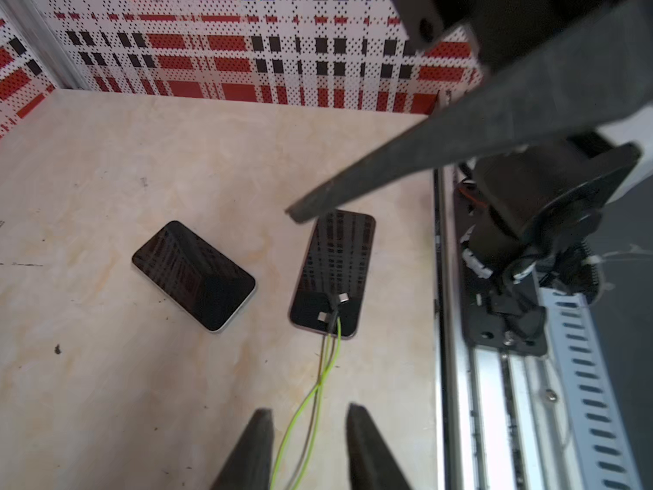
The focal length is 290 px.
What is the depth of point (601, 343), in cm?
27.0
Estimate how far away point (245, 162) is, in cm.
43.1
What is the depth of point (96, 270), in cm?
34.9
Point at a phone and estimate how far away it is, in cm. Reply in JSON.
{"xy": [195, 274], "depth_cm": 33.1}
